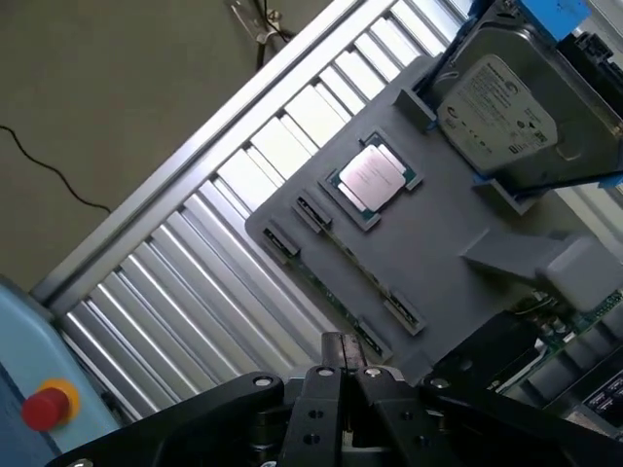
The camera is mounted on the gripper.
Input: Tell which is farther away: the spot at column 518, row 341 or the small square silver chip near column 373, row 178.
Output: Checking the spot at column 518, row 341 against the small square silver chip near column 373, row 178, the farther from the camera turns out to be the small square silver chip near column 373, row 178.
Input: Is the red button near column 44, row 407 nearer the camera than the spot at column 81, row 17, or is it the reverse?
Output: In this photo, of the red button near column 44, row 407 and the spot at column 81, row 17, the one closer to the camera is the red button near column 44, row 407.
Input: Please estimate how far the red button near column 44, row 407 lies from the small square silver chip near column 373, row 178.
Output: The direct distance between the red button near column 44, row 407 and the small square silver chip near column 373, row 178 works out to 306 millimetres.
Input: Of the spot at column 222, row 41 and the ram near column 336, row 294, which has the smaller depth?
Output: Of the spot at column 222, row 41 and the ram near column 336, row 294, the shallower in depth is the ram near column 336, row 294.
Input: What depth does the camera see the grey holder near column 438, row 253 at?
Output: The image puts the grey holder near column 438, row 253 at a depth of 316 millimetres.
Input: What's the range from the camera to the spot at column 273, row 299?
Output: The camera is separated from the spot at column 273, row 299 by 334 millimetres.
